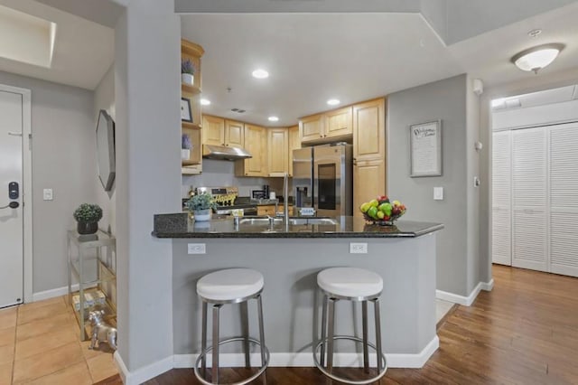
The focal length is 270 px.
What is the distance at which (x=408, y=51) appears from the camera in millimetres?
2305

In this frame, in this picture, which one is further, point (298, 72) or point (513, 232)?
point (513, 232)

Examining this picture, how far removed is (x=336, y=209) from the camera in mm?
3854

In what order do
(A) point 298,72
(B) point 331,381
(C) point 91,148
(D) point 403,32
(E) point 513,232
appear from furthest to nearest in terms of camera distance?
(E) point 513,232
(C) point 91,148
(A) point 298,72
(D) point 403,32
(B) point 331,381

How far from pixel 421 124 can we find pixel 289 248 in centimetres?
225

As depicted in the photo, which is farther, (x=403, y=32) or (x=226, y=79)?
(x=226, y=79)

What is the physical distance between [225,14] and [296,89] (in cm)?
145

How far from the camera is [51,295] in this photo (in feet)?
9.80

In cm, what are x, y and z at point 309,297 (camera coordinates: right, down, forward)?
(14, 71, 184)

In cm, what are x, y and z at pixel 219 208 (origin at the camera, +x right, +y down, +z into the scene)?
(-107, 24, 422)

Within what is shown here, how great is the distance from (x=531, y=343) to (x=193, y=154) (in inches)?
120

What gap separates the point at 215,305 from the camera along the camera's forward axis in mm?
1484

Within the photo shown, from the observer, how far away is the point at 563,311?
2.65m

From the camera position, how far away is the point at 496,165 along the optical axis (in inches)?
168

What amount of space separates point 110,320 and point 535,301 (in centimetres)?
420

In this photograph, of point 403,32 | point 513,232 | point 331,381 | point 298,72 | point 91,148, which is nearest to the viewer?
point 331,381

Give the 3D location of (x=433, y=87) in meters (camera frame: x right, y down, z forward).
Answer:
(1.58, -1.15, 3.00)

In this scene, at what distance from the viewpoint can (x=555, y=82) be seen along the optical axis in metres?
2.77

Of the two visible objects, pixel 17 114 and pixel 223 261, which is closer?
pixel 223 261

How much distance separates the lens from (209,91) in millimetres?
3234

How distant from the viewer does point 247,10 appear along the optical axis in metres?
1.81

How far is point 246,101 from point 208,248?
7.83ft

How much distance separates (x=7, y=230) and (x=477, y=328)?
4499 millimetres
